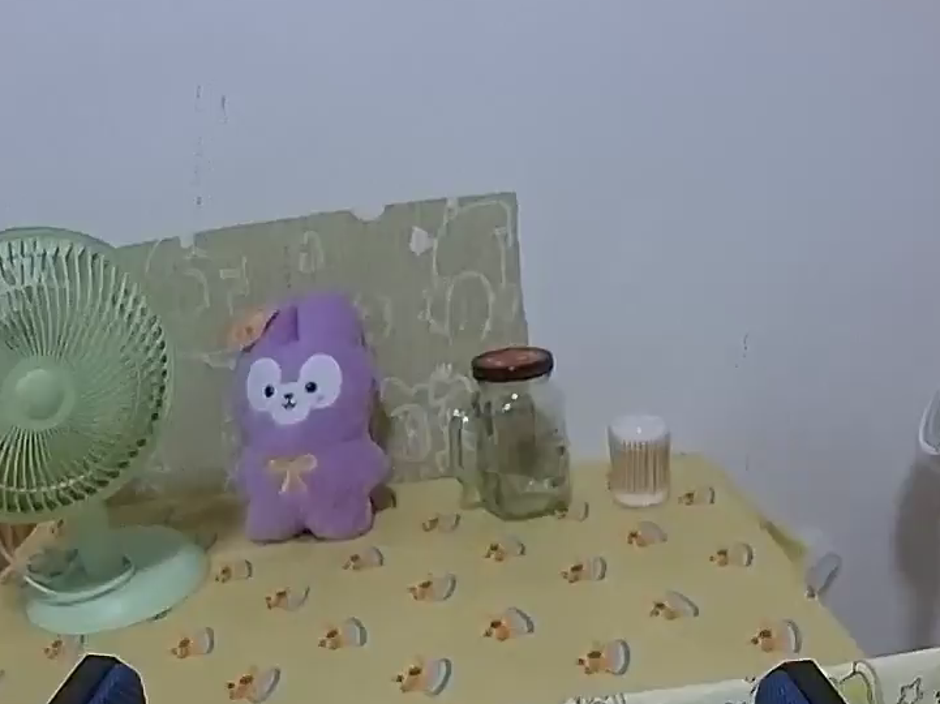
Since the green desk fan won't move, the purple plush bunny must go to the left in the image to meet it.
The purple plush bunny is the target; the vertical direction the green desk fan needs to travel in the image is down.
